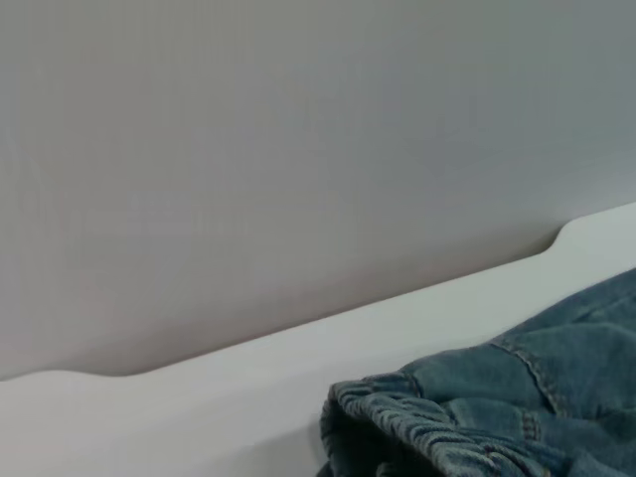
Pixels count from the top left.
Checking: how far is the surface at [167, 276] from the surface at [186, 232]? about 0.03 m
If I drew a straight line from the surface at [432, 344] to the surface at [46, 42], how long would it be? about 0.28 m
For the surface at [432, 344] and the surface at [43, 330], how much farther from the camera is the first? about 0.05 m
Camera distance of the surface at [46, 42]? about 0.25 m
Taking the surface at [37, 43] as the reference, how far behind it is the surface at [431, 61] in depth? about 0.09 m
need distance the surface at [431, 61] to the surface at [37, 43] about 0.20 m
How far does the camera sit from the surface at [167, 276]? about 0.35 m
